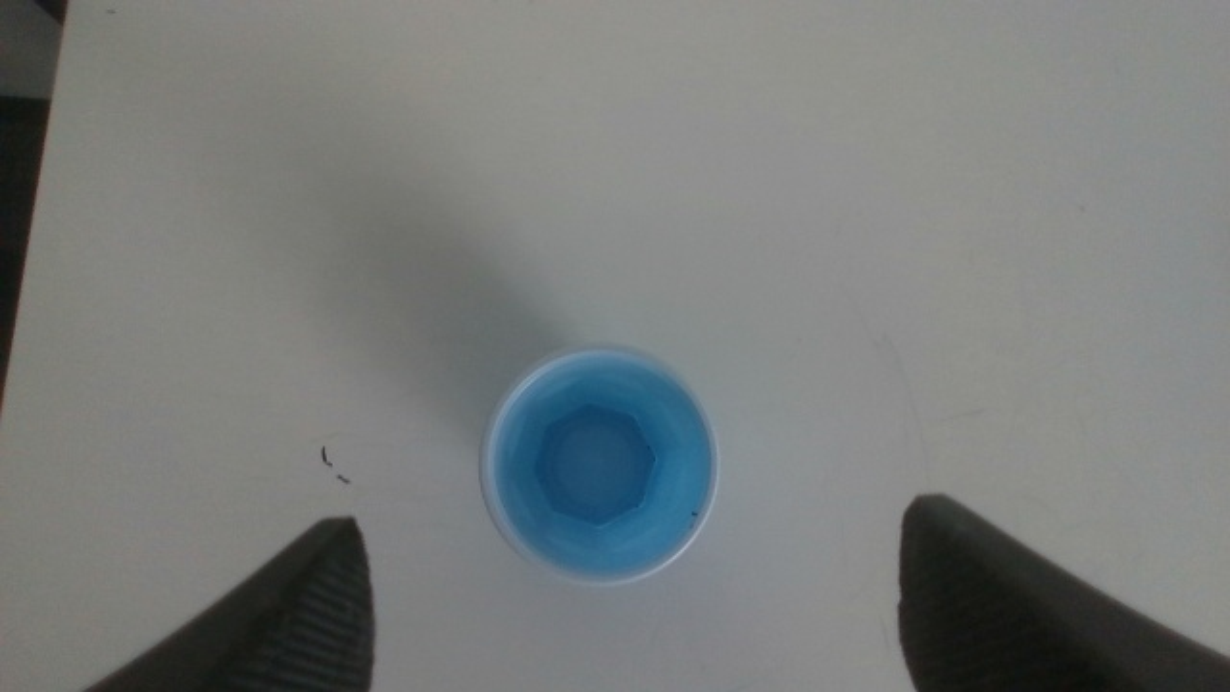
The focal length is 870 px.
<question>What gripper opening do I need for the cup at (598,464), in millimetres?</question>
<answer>70mm</answer>
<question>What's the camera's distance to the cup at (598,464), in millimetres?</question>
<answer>340mm</answer>
